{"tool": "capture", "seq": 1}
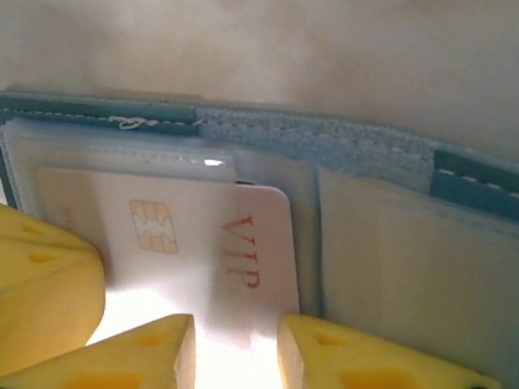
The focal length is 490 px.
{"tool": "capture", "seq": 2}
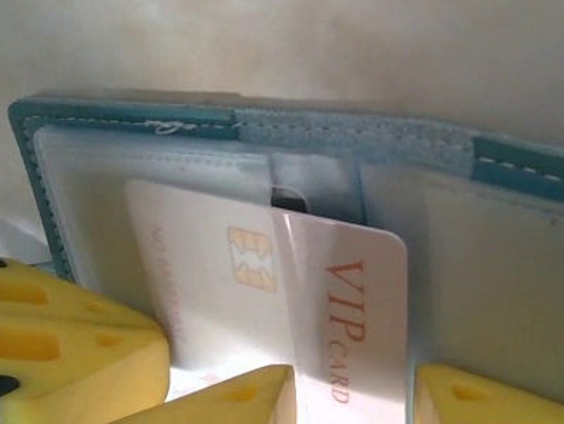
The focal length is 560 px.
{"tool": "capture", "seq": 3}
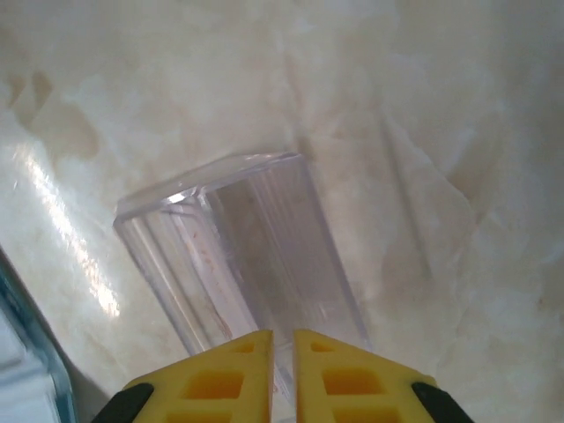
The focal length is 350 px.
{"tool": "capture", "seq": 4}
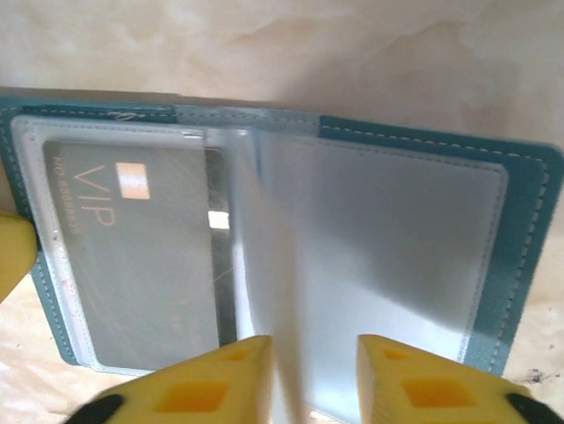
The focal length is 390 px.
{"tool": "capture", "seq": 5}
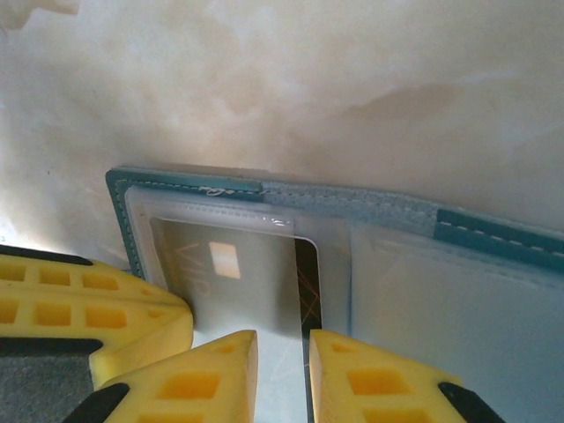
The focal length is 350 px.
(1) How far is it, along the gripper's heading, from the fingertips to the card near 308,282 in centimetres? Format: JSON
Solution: {"estimate_cm": 1.7}
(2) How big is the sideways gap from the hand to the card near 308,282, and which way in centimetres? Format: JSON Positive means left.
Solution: {"left_cm": -0.7}
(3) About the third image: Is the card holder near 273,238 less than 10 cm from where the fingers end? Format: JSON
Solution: {"estimate": true}
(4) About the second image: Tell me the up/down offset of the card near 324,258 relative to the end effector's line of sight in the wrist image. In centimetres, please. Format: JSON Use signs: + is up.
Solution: {"up_cm": 2.3}
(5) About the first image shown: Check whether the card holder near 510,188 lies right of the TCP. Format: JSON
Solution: {"estimate": true}
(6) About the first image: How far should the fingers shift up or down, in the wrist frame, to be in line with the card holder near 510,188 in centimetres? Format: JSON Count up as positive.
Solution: {"up_cm": 3.8}
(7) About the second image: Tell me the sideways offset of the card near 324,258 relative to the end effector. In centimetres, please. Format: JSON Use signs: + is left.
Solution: {"left_cm": 0.5}
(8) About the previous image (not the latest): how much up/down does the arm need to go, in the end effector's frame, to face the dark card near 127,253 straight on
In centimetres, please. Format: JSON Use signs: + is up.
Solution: {"up_cm": 0.6}
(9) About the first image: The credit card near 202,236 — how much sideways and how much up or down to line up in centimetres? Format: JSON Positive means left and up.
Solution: {"left_cm": 0.7, "up_cm": 1.9}
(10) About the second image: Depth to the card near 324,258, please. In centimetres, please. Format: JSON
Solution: {"estimate_cm": 8.7}
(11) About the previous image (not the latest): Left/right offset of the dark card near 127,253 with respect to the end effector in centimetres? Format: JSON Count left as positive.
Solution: {"left_cm": 6.0}
